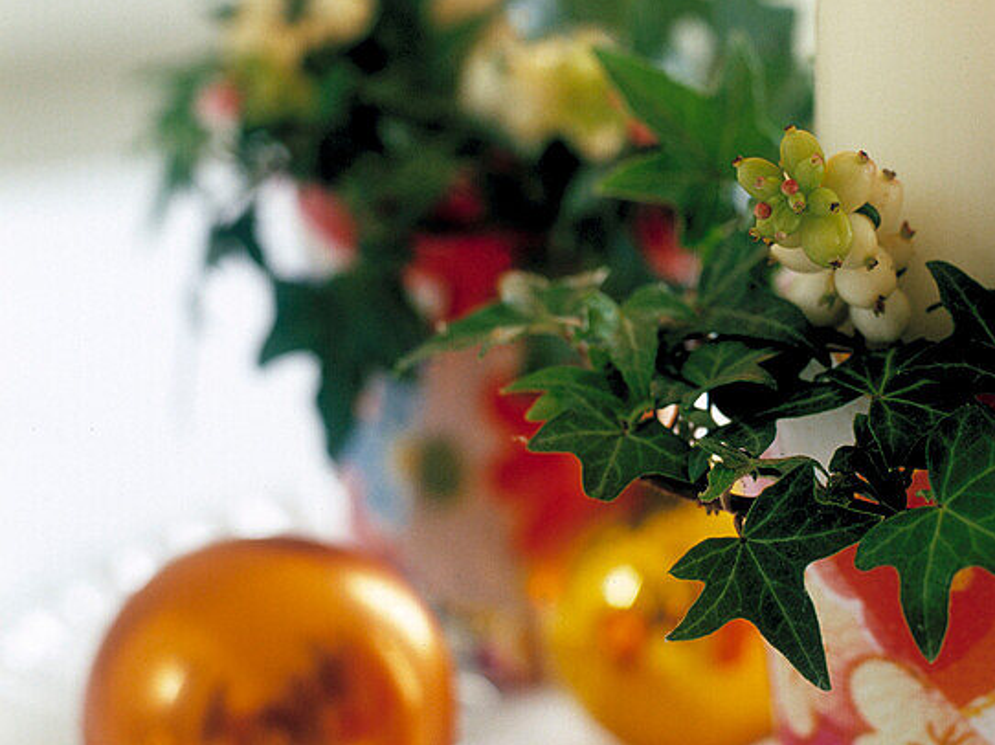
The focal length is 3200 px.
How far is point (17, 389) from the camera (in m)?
0.791
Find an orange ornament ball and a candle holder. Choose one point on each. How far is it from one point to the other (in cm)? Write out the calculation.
Orange ornament ball: pixel (270, 720), depth ≈ 52.3 cm
Candle holder: pixel (450, 213), depth ≈ 60.8 cm
Offset in the image plane ≈ 8.6 cm
Depth offset = 60.8 - 52.3 = 8.5 cm
Distance = √(offset in the image plane² + depth offset²) = √(8.6² + 8.5²) = 12.1 cm
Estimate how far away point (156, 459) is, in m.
0.741
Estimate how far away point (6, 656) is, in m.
0.623
